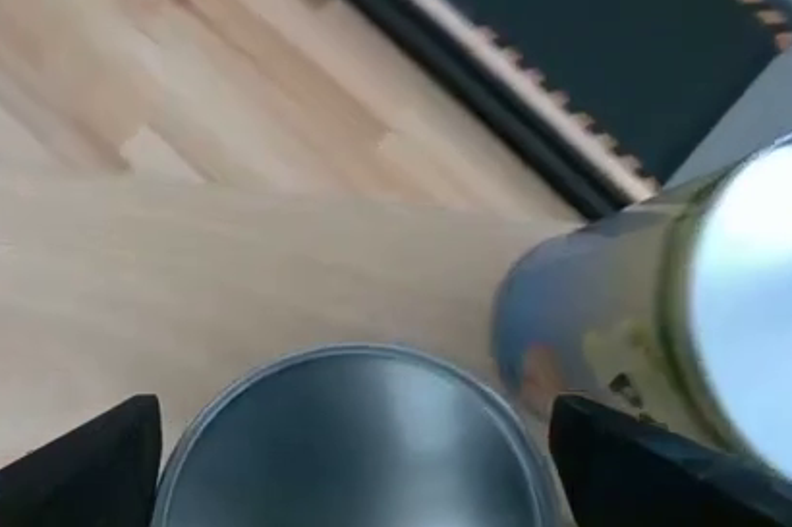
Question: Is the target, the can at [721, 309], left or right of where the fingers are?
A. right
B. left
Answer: A

